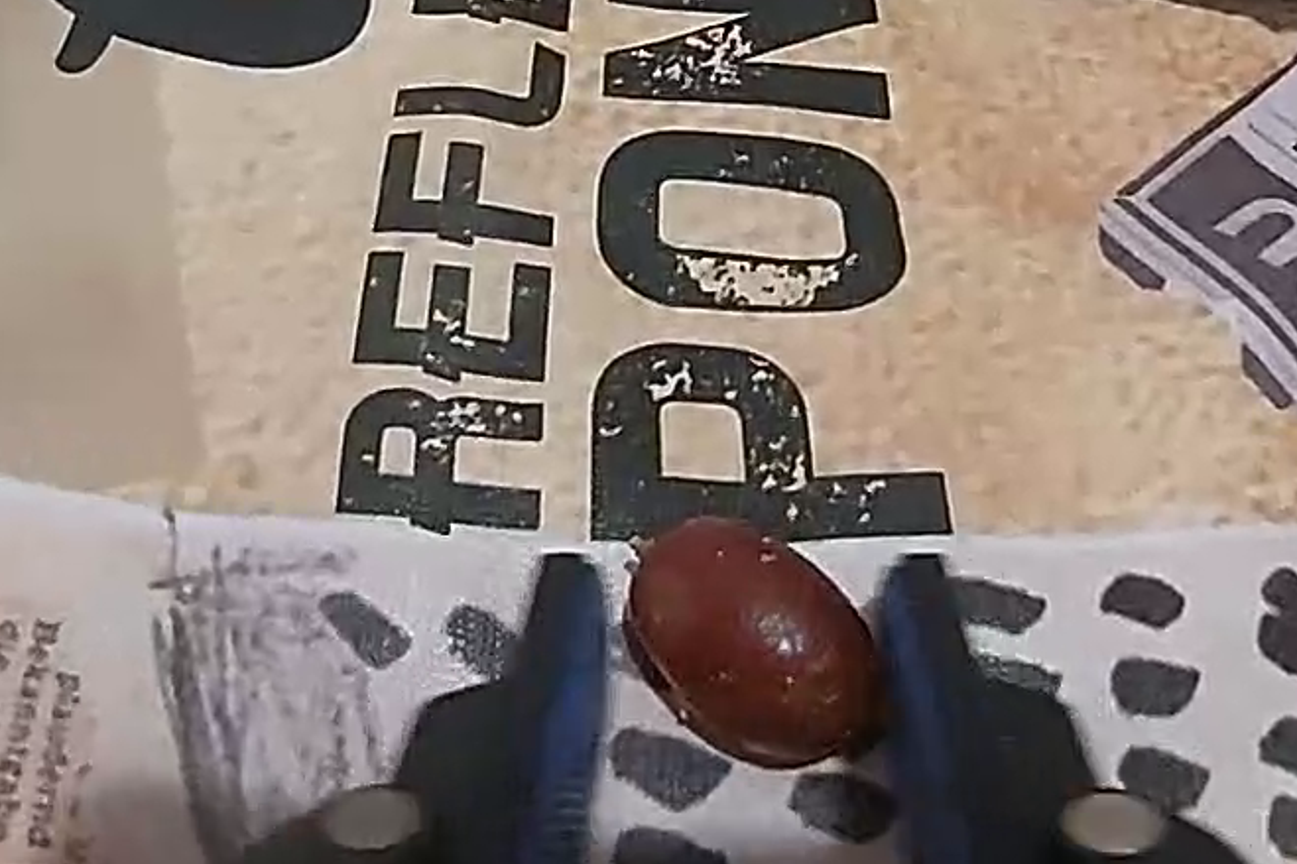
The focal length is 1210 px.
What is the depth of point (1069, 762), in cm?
8.7
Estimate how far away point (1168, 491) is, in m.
0.146
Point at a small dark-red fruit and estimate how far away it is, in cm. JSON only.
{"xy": [754, 638], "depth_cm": 11.6}
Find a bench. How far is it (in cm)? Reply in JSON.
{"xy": [396, 123], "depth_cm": 15.8}
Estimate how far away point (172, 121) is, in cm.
15.2
